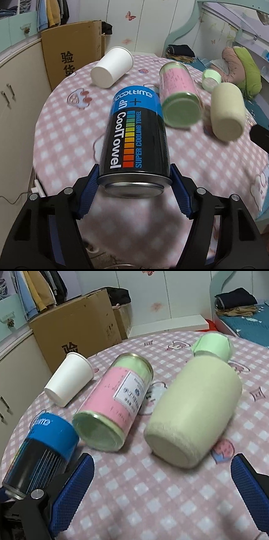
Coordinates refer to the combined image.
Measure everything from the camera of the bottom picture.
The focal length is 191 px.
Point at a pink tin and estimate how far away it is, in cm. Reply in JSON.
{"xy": [112, 407], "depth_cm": 20.1}
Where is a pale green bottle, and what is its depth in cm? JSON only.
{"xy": [192, 416], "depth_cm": 15.9}
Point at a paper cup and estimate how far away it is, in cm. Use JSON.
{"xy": [69, 379], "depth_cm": 30.7}
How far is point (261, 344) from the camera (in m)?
0.907
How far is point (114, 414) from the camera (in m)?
0.198
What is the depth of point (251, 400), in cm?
24.5
